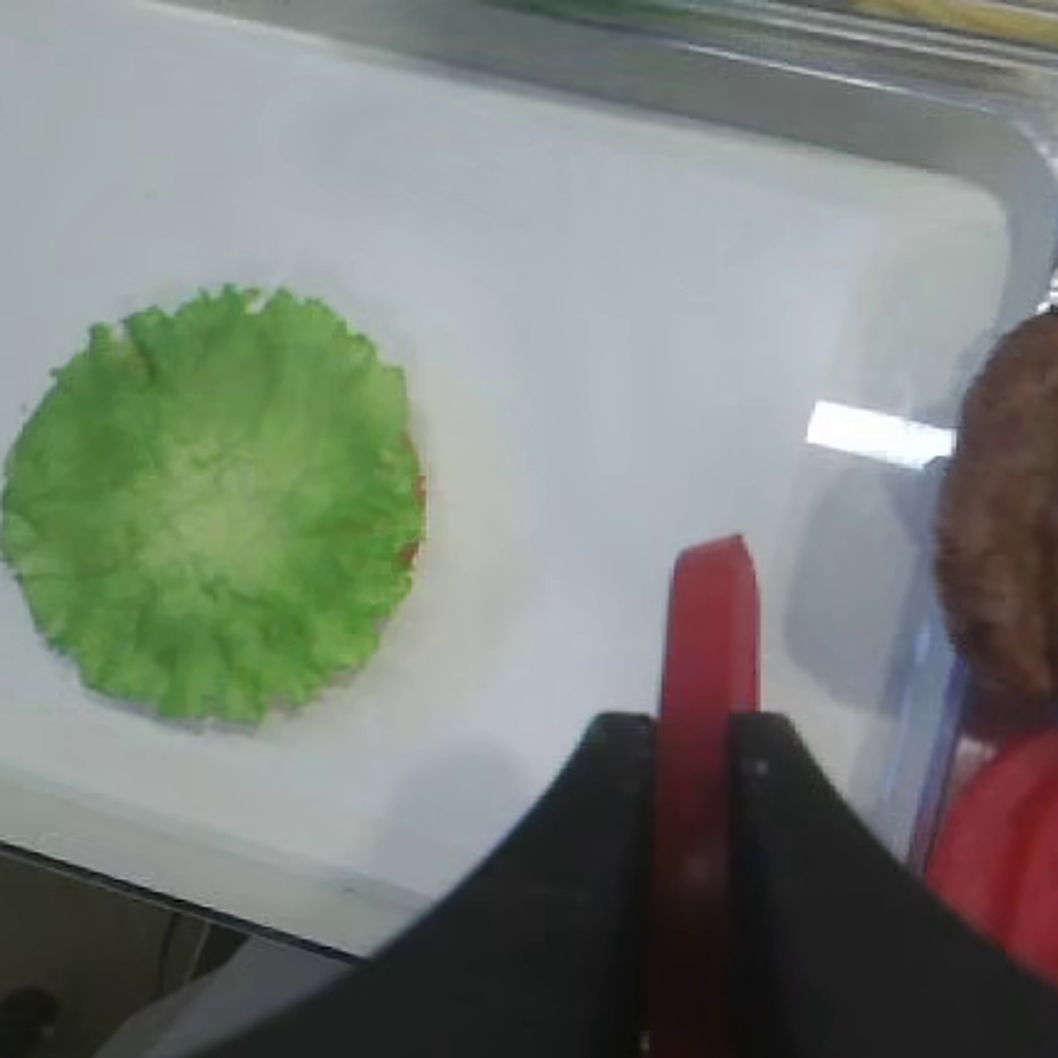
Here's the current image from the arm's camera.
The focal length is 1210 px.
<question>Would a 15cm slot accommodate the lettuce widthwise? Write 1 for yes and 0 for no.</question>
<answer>1</answer>
